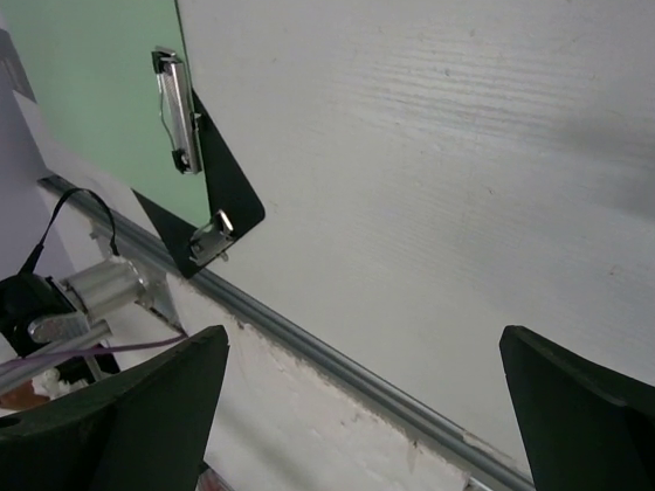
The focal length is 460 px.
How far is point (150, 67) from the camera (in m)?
0.357
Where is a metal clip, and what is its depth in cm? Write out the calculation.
Position in the image: (173, 87)
Edge pixels: (161, 47), (194, 174)
Span in pixels = √((194 - 161)² + (174 - 47)²) = 131 px
Physical span ≈ 9.6 cm
Distance = focal length × physical span / span in pixels = 460 × 9.6 / 131 = 33.7 cm
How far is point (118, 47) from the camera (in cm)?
37.3
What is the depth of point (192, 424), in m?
0.119
